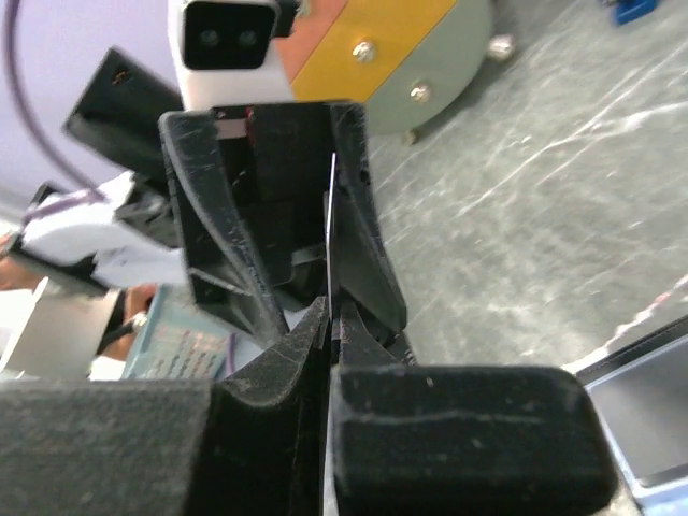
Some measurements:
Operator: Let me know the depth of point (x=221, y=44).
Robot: 0.195 m
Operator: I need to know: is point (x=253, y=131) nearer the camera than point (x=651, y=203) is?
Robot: yes
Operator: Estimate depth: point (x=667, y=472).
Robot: 0.207 m
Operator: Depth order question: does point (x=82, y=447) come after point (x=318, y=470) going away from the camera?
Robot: no
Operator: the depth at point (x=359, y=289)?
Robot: 0.214 m
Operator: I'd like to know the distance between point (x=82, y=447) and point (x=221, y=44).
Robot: 0.204 m
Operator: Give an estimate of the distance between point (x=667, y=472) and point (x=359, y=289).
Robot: 0.177 m
